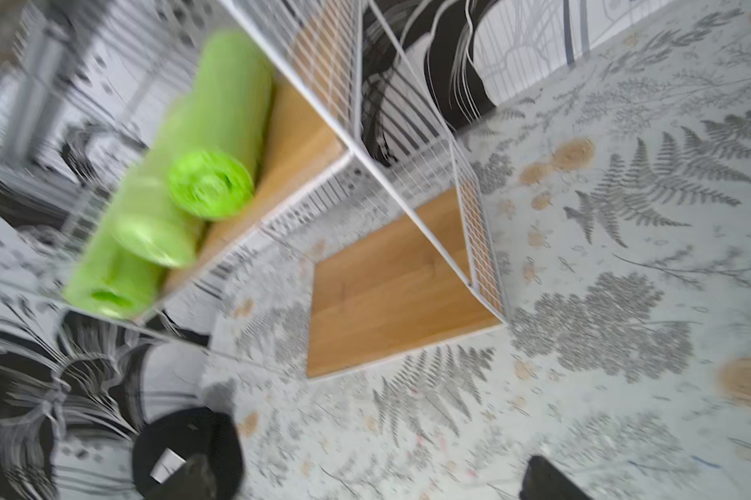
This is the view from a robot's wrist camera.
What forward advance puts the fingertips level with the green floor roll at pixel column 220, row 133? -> 6.0in or so.
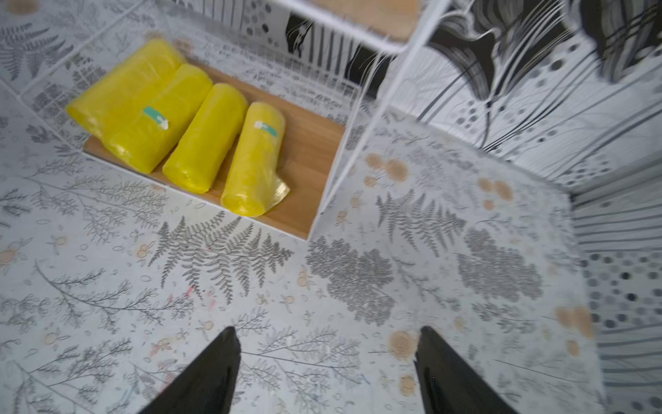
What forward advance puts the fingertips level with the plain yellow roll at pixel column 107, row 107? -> 8.2in or so.
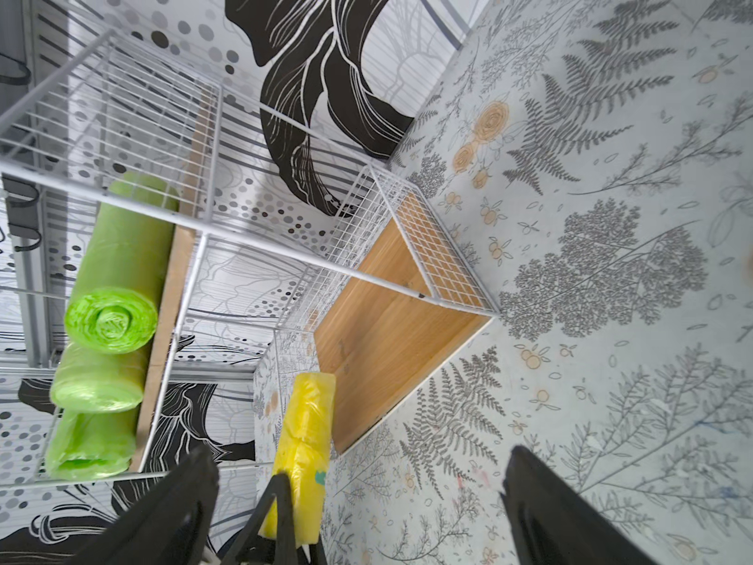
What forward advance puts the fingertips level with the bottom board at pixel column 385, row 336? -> 10.1in or so.
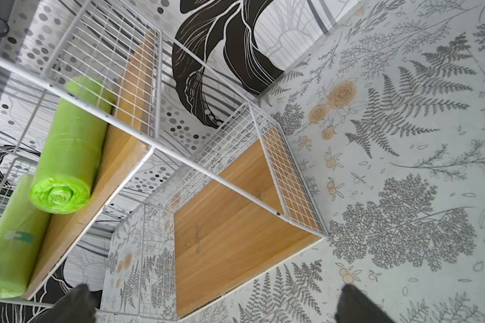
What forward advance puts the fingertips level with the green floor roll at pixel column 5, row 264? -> 5.7in or so.
